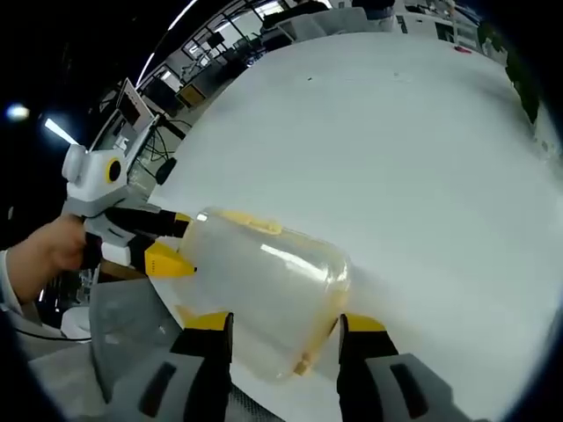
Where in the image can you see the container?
[264,277]

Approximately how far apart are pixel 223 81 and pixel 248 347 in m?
5.59

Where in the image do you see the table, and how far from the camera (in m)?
[396, 132], 0.197 m

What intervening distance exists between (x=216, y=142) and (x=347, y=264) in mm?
414

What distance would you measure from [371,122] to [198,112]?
15.029 ft

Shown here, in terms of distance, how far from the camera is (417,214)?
154 mm

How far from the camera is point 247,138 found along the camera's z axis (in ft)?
1.14

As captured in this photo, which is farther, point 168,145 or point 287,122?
point 168,145

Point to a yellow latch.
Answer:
[251, 222]

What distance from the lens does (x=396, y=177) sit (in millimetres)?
179

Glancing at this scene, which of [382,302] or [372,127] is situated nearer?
[382,302]

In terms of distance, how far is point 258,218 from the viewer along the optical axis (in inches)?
9.70

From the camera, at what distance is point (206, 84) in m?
3.44

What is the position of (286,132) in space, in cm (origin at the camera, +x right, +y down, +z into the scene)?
(0.7, -16.3, 29.7)

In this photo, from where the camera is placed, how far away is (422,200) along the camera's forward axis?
15.5cm

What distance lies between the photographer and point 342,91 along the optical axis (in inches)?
10.96

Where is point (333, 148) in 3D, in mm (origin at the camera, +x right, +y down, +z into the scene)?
(72, -107, 235)

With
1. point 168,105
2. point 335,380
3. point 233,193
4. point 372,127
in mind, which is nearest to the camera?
point 335,380

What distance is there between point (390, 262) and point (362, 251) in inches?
1.20

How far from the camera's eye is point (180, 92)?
338.6 cm
